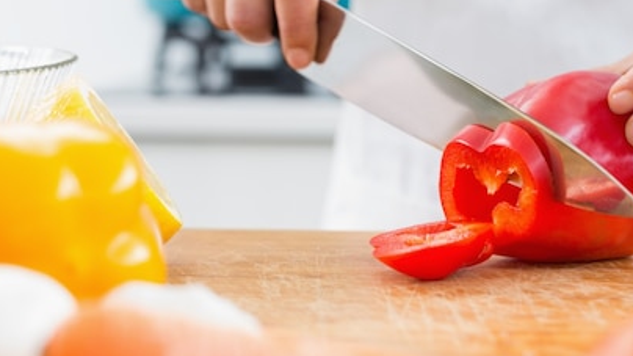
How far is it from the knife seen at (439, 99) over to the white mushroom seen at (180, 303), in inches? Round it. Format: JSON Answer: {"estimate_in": 12}
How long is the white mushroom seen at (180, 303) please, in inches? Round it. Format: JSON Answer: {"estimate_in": 2}
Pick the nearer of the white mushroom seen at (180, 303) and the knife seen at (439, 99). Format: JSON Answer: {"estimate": "white mushroom"}
